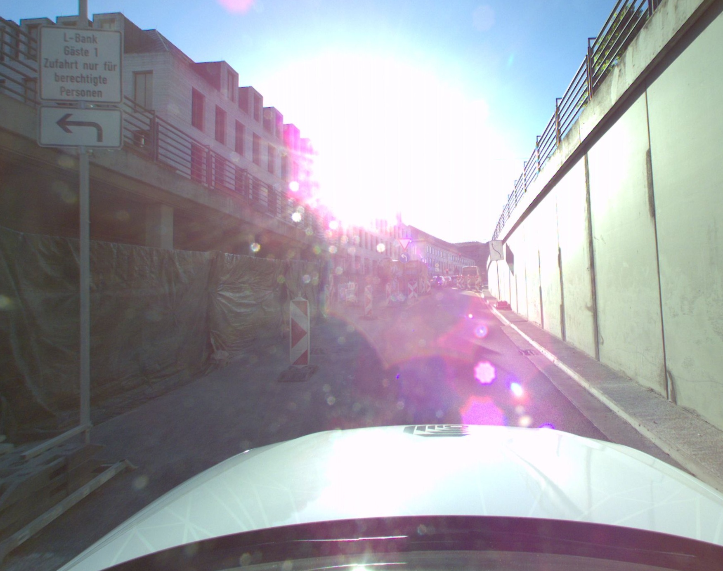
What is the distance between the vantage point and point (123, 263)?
17.7ft

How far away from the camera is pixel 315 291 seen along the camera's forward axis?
45.4 ft

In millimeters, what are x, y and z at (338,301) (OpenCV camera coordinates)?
(-1047, 873, 22887)

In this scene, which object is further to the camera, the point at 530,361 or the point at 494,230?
the point at 494,230

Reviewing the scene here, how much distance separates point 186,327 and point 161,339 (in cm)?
60

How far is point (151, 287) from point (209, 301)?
1484mm

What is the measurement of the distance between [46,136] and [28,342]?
6.67 ft

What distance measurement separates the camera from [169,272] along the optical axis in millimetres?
6282

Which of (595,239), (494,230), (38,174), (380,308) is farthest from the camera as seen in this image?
(494,230)

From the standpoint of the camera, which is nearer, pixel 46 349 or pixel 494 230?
pixel 46 349

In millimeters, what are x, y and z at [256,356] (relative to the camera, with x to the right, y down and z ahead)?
(-1928, 1336, 8248)

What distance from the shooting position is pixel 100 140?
137 inches

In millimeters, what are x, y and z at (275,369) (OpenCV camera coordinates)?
(-1349, 1369, 7095)

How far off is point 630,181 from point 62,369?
6888mm

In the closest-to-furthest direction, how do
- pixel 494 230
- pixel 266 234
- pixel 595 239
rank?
pixel 595 239 < pixel 266 234 < pixel 494 230

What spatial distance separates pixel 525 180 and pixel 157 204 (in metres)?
9.84

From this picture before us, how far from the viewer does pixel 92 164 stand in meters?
7.88

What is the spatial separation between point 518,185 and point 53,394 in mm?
12575

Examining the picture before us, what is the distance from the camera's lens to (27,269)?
440cm

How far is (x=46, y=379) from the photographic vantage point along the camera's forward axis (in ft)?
15.4

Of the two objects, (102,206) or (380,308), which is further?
(380,308)

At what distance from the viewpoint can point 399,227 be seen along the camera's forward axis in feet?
258

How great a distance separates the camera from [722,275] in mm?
2967
